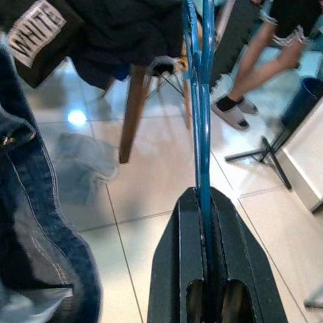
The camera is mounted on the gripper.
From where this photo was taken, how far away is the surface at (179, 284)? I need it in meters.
approximately 0.067 m
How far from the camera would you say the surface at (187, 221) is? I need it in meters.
approximately 0.082 m
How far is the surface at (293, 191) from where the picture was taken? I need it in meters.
approximately 1.271 m
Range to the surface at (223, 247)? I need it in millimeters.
approximately 73 mm
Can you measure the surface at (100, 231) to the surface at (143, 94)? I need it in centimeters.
approximately 49.7 cm
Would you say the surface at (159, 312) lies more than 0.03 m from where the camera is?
yes
